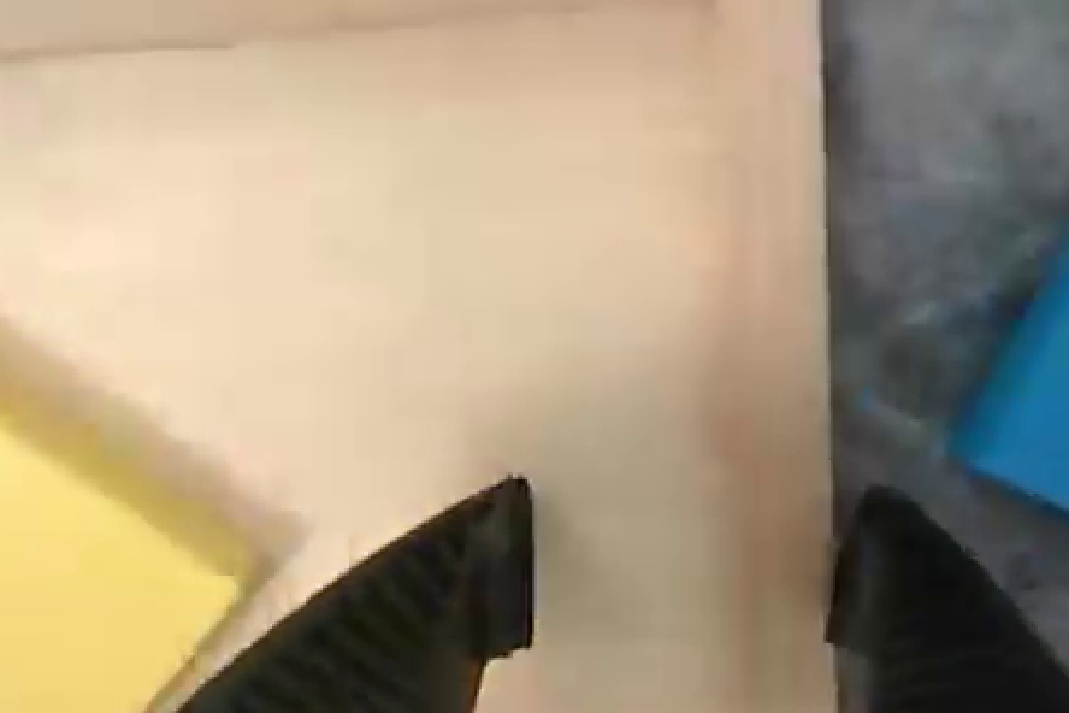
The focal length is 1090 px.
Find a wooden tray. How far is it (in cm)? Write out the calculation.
Location: (326, 222)
Edges: (6, 418), (827, 401)
Span in the image = √((827 − 6)² + (418 − 401)²) = 821 px
Physical span ≈ 9.2 cm
Distance from the camera = focal length × physical span / span in the image = 1090 × 9.2 / 821 = 12.2 cm
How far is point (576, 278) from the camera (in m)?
0.126
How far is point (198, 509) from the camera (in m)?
0.131
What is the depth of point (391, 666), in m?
0.097
